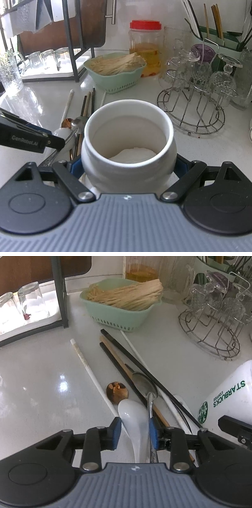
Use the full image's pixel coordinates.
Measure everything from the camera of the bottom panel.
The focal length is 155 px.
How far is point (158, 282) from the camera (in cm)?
22.9
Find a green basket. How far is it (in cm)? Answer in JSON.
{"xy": [120, 311], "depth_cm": 22.1}
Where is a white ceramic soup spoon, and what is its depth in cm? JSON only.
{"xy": [134, 418], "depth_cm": 16.0}
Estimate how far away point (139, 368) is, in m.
0.236
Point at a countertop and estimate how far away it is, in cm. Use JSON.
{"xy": [34, 383], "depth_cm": 20.4}
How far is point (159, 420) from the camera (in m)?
0.201
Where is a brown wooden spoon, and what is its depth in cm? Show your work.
Position in the image: (117, 389)
Opposite edges: (107, 398), (125, 386)
Span in pixels = √((125 − 107)² + (398 − 386)²) = 22 px
True span ≈ 2.9 cm
Depth = focal length × true span / span in pixels = 155 × 2.9 / 22 = 20.4 cm
